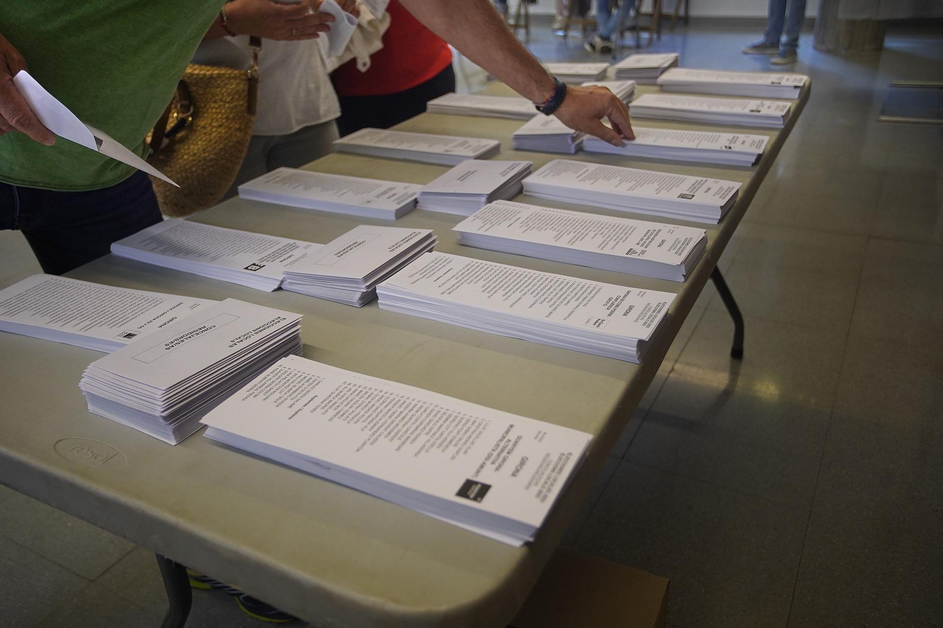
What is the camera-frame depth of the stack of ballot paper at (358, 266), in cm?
98.5
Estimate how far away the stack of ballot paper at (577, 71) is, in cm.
202.5
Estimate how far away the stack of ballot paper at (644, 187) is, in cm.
121.5
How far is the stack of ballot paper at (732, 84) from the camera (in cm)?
181.4
